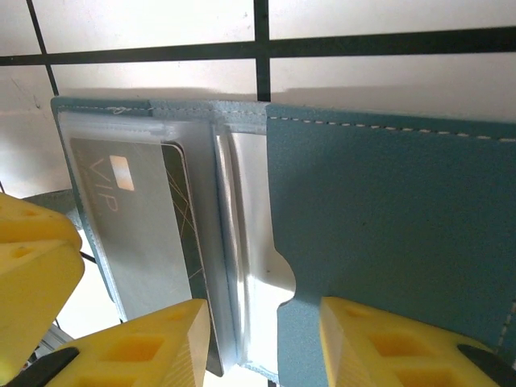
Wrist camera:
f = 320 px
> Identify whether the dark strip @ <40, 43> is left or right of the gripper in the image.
left
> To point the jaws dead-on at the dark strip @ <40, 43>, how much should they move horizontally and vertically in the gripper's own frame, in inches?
left: 3.4 inches, then up: 2.8 inches
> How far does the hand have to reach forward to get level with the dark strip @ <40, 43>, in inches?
2.7 inches
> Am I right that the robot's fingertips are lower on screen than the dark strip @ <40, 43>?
yes
